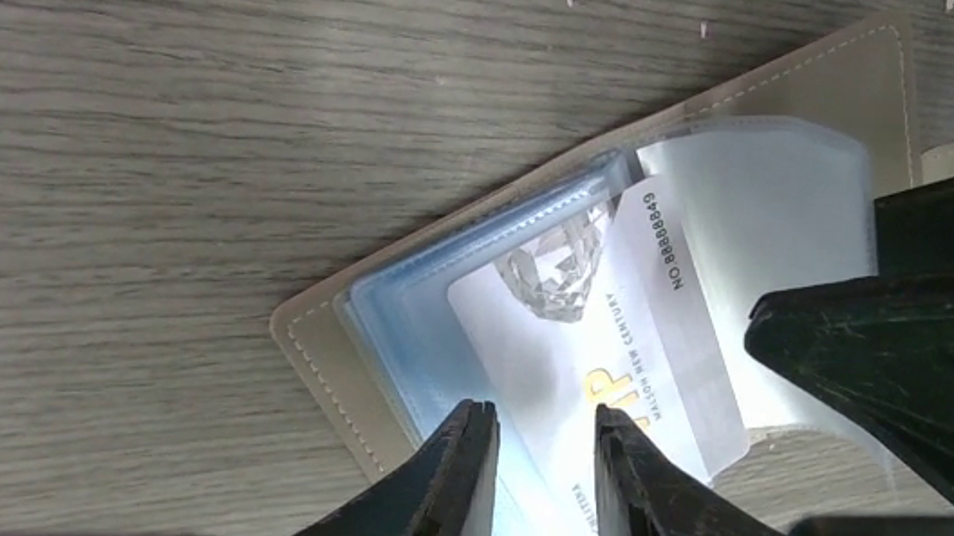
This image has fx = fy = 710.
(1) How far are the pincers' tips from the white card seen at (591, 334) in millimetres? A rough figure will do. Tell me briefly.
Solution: My estimate: 25 millimeters.
